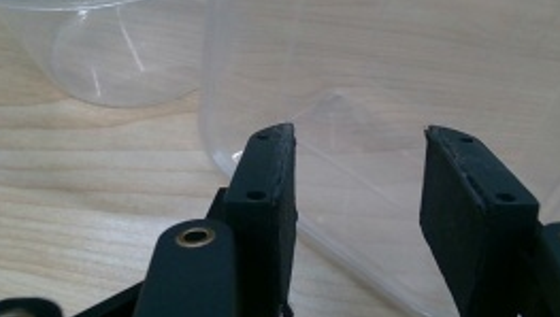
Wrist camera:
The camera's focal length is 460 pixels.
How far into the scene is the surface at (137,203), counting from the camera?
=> 17.5 cm
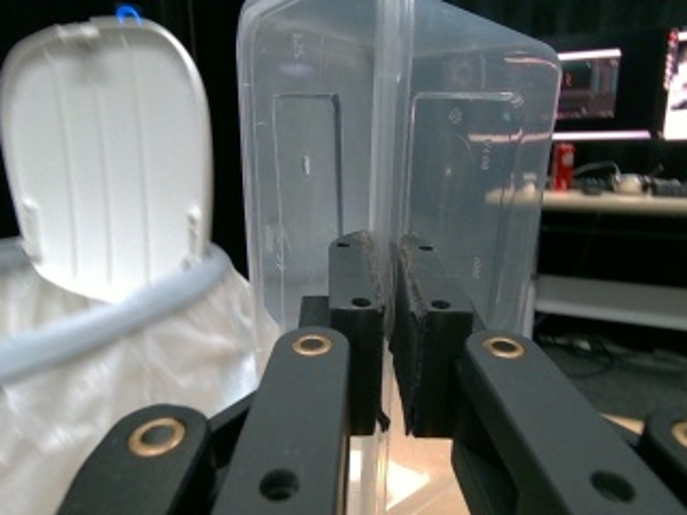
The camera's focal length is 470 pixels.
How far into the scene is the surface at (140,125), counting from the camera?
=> 24.7 cm
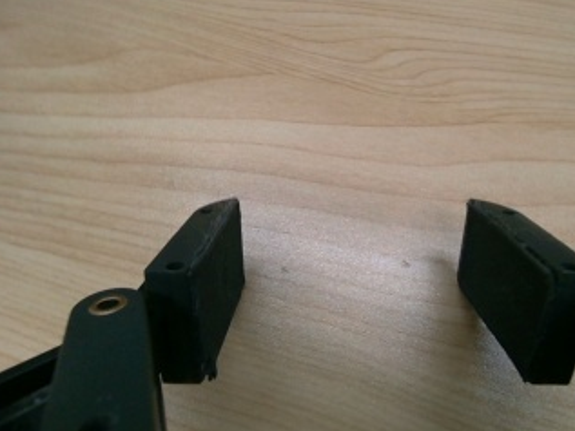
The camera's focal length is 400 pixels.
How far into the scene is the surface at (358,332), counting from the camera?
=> 10.1 cm
